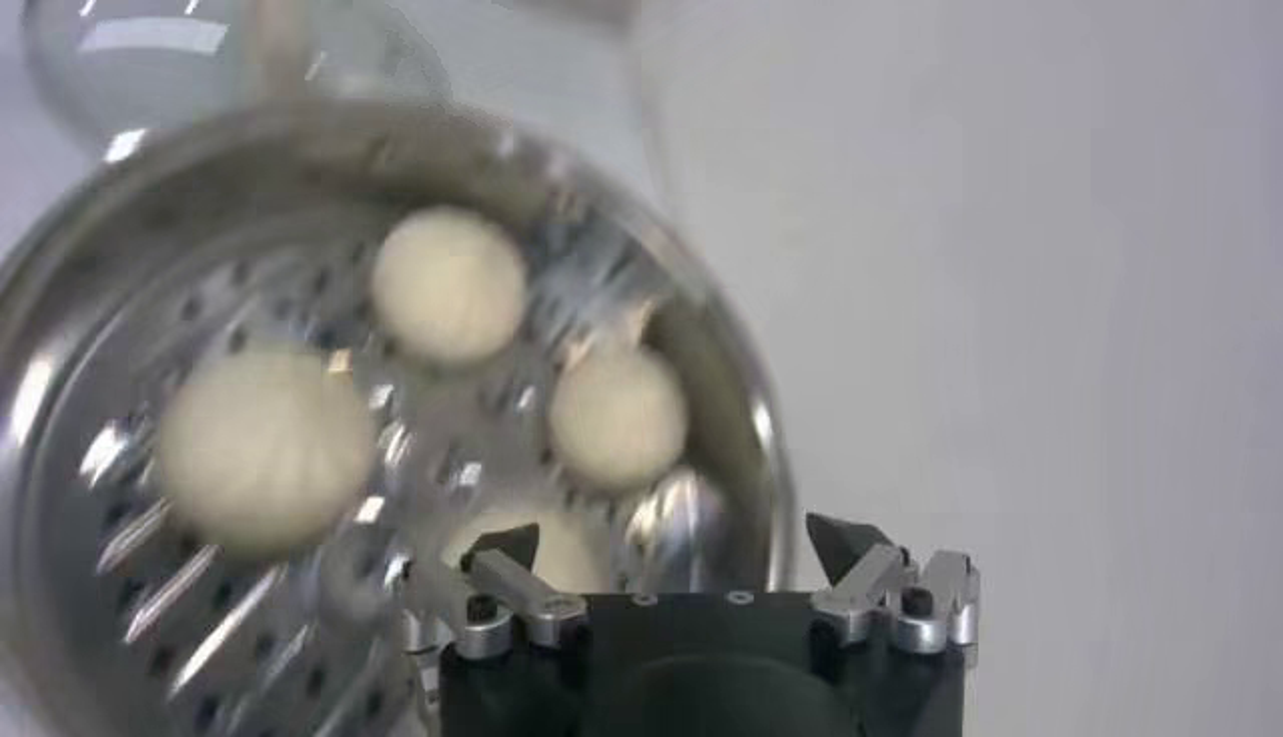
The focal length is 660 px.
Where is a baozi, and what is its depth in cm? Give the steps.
Pixel: (267, 445)
Endpoints: (196, 527), (325, 374)
Size in pixels = sqrt((325 - 196)^2 + (527 - 374)^2) = 200 px
Actual size ≈ 6.8 cm
Depth = focal length * actual size / size in pixels = 660 * 6.8 / 200 = 22.4 cm
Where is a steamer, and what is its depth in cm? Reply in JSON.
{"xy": [121, 603], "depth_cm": 22.1}
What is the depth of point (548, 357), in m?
0.357
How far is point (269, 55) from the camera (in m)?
0.472
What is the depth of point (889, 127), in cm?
51.7
